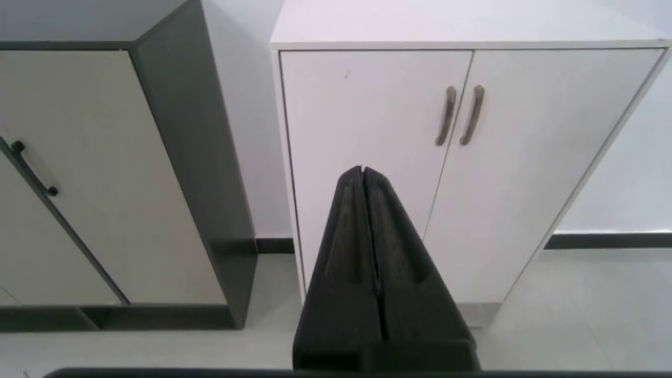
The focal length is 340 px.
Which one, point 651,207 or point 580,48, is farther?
point 651,207

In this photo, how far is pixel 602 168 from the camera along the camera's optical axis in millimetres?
942

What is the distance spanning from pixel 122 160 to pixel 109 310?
0.614 meters

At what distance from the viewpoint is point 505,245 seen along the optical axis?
678mm

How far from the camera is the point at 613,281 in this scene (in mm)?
1036

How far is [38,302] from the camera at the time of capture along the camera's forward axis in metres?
0.838

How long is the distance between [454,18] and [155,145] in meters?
0.471

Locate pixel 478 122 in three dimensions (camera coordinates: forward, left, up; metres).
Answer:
(0.491, -0.205, 0.101)

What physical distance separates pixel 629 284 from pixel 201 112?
1256 millimetres

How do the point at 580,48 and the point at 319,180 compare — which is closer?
the point at 580,48

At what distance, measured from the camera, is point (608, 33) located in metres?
0.436

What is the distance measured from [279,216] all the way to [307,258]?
13.30 inches

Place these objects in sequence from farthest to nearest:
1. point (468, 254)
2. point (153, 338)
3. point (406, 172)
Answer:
point (153, 338) → point (468, 254) → point (406, 172)

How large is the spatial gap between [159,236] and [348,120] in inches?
16.86

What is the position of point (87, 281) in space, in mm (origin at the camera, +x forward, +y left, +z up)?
(768, 536, -192)

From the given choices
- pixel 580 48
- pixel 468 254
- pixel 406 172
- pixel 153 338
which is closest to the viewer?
pixel 580 48

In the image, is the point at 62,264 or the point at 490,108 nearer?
the point at 490,108

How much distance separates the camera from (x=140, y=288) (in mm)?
782

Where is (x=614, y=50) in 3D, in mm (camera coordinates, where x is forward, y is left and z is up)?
(424, -345, 175)

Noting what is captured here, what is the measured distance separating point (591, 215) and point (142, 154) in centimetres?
123.1

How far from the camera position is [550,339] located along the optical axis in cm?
92.8

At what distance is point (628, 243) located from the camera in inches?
44.91

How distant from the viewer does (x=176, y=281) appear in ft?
2.502
